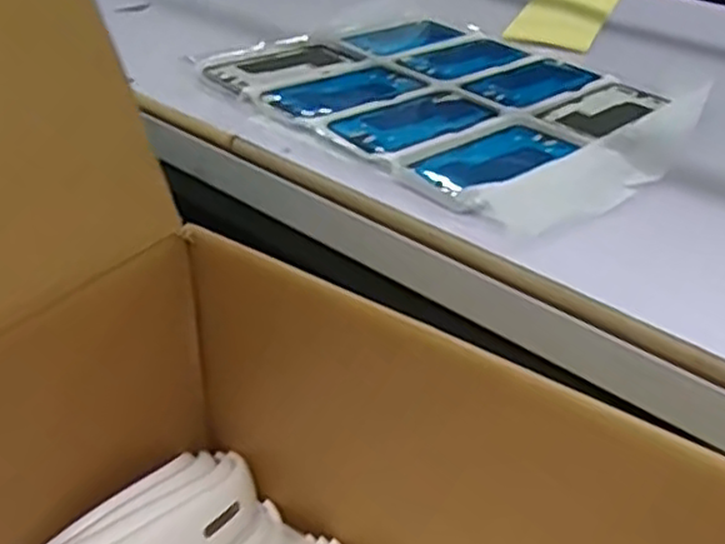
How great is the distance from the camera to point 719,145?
66.6cm

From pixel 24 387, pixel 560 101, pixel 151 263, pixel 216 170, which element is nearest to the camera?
pixel 24 387

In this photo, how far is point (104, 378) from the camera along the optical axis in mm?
561

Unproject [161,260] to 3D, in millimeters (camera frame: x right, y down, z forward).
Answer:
(-150, -9, 559)

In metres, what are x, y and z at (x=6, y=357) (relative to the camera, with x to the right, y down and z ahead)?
(-0.226, 0.054, 0.479)

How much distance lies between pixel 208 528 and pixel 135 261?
20.8 cm

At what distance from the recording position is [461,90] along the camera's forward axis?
75.6cm

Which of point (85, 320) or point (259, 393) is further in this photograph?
point (259, 393)

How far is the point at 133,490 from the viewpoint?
0.582 meters

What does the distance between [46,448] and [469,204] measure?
0.352 meters

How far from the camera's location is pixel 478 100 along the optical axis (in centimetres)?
73.9

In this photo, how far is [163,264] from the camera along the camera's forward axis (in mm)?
561

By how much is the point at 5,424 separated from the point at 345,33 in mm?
612

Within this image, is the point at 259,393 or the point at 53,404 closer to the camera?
the point at 53,404

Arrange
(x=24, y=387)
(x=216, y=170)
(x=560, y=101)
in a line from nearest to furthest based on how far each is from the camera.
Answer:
(x=24, y=387), (x=216, y=170), (x=560, y=101)

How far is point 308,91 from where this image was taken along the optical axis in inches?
28.73

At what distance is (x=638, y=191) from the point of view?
0.589 metres

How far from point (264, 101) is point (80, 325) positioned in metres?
0.294

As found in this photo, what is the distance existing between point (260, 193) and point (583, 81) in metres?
0.387

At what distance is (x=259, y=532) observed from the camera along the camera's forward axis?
2.026 feet

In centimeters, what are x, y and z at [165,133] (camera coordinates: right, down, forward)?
(-15.6, -11.0, 59.0)

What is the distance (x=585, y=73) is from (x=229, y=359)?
50.4cm

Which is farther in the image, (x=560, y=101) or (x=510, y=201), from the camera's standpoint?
(x=560, y=101)
